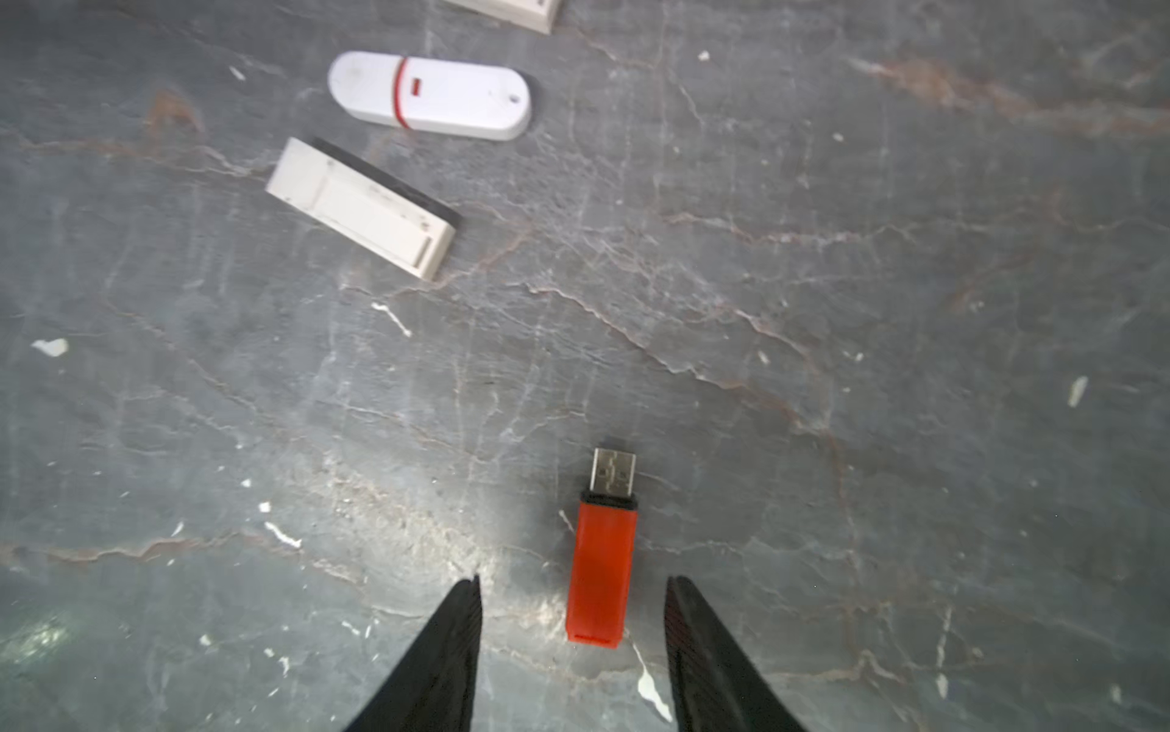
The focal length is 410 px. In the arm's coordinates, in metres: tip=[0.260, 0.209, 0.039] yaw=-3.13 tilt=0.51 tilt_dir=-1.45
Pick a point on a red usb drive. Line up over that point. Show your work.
Red usb drive: pixel (601, 574)
Where the gripper would land: (581, 555)
Offset right in the image: about 0.006 m
Offset up in the image: about -0.005 m
Image right, in the arm's axes = (cos(yaw), sin(yaw)) = (cos(-3.13), sin(-3.13)) = (-1.000, -0.012)
Image up, in the arm's axes = (-sin(yaw), cos(yaw)) = (0.012, -1.000)
Move = offset right * image right + offset up * image up = 0.006 * (-1.000, -0.012) + (-0.005) * (0.012, -1.000) = (-0.006, 0.005) m
New position = tip + move = (0.260, 0.209) + (-0.006, 0.005) = (0.254, 0.214) m
Length of the move = sqrt((-0.006)^2 + 0.005^2) = 0.008 m
Lined up already (within 0.02 m)? 0.008 < 0.02, so yes
